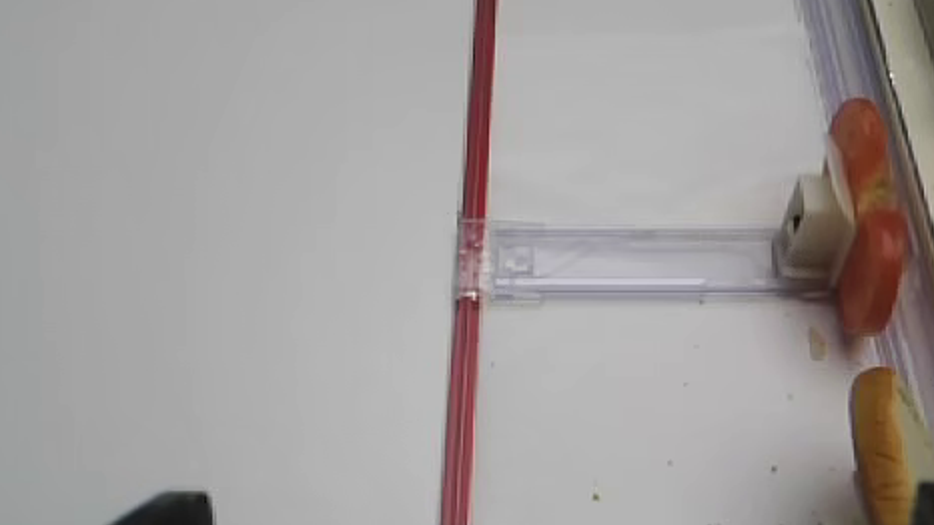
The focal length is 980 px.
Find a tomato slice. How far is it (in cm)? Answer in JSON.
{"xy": [868, 283], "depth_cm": 34.7}
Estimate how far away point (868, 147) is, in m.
0.364
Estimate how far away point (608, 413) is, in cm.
37.0
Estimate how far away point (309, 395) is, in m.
0.374
